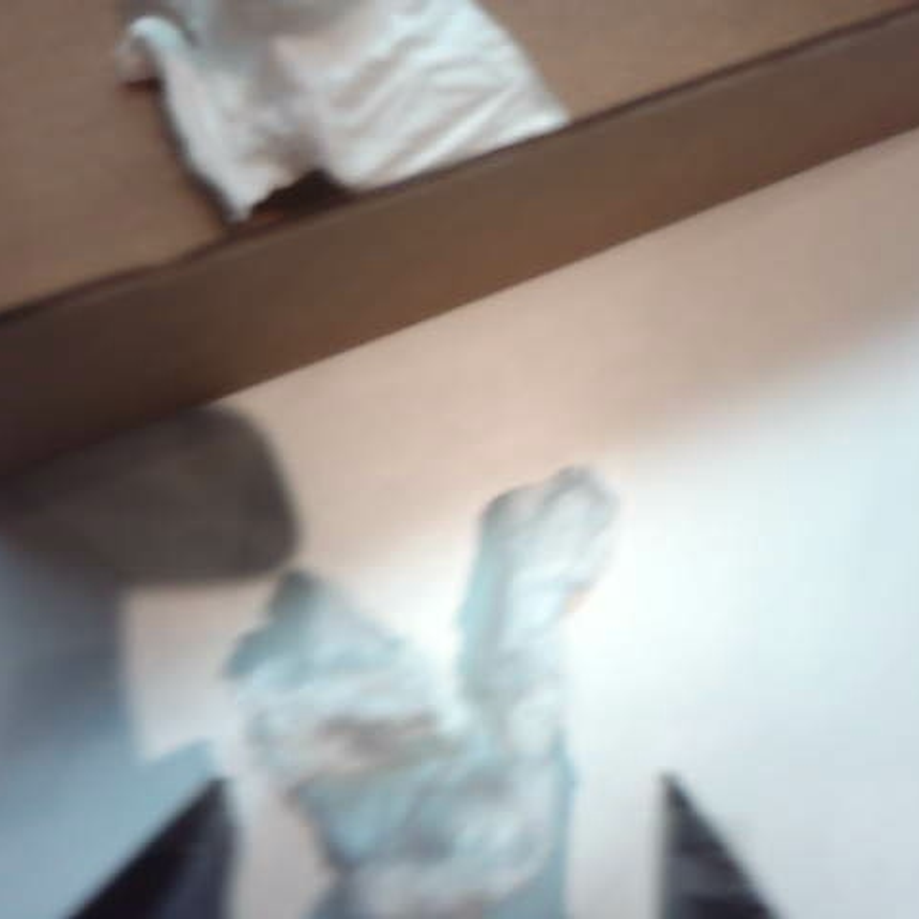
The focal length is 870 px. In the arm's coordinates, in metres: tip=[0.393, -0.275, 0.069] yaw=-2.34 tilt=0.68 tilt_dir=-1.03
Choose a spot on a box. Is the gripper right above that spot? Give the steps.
Box: pixel (85, 301)
Spot straight below the gripper: (421, 757)
Gap right in the picture ≈ -0.031 m
Gap up in the picture ≈ 0.044 m
Picture right, in the arm's axes = (cos(yaw), sin(yaw)) = (cos(-2.34), sin(-2.34)) = (-0.696, -0.718)
Picture up, in the arm's axes = (-sin(yaw), cos(yaw)) = (0.718, -0.696)
Move = gap right × picture right + gap up × picture up = -0.031 × (-0.696, -0.718) + 0.044 × (0.718, -0.696) = (0.053, -0.008) m
Goal = tip + move = (0.393, -0.275) + (0.053, -0.008) = (0.446, -0.283) m
Length of the move = √(0.053² + (-0.008)²) = 0.054 m
Lined up (within 0.02 m)? 0.054 ≥ 0.02, so no
